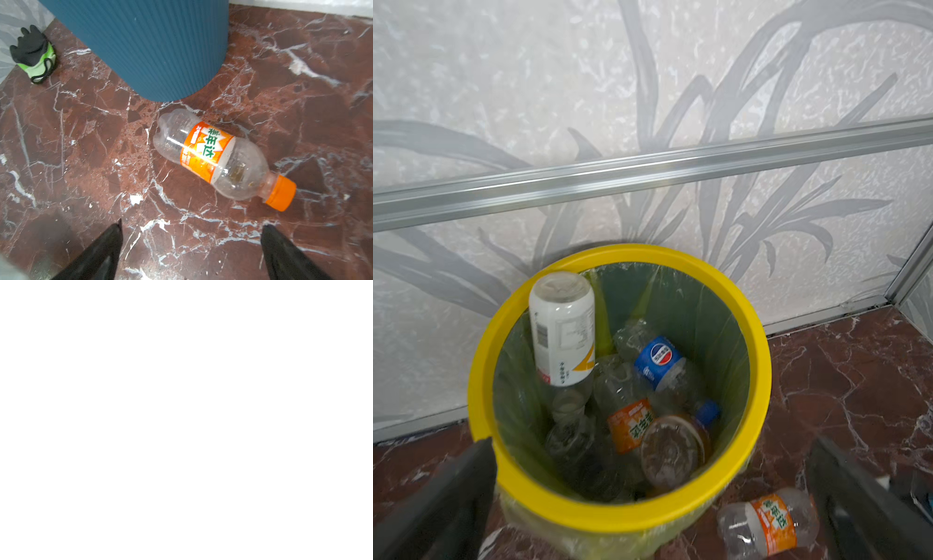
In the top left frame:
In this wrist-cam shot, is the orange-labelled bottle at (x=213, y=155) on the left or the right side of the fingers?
right
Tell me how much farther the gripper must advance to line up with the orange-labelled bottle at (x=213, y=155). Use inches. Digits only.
2.8
